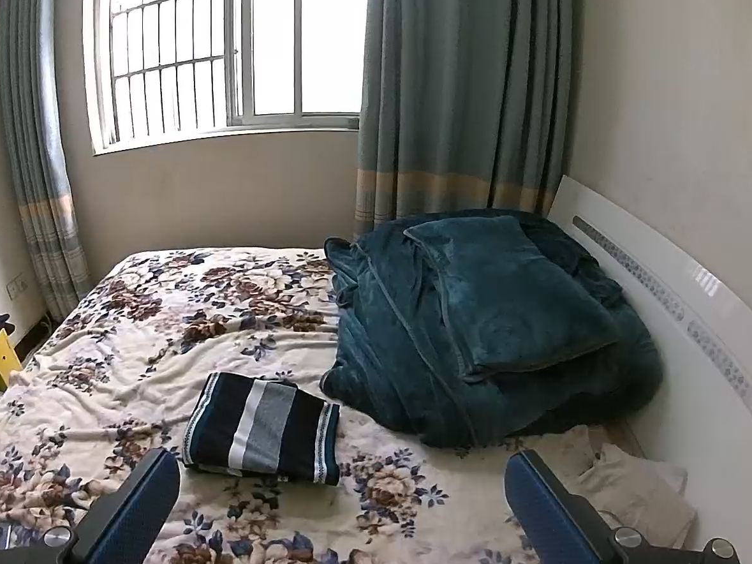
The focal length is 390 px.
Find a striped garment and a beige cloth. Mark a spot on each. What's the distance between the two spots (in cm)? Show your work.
Striped garment: pixel (265, 430), depth: about 85.0 cm
Beige cloth: pixel (631, 490), depth: about 68.3 cm
Gap across the image: about 86.1 cm
Depth gap = 85.0 - 68.3 = 16.7 cm
Straight-line distance = sqrt(gap across the image^2 + depth gap^2) = sqrt(86.1^2 + 16.7^2) = 87.7 cm
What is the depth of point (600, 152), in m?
1.202
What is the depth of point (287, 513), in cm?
76.3
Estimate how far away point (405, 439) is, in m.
0.933
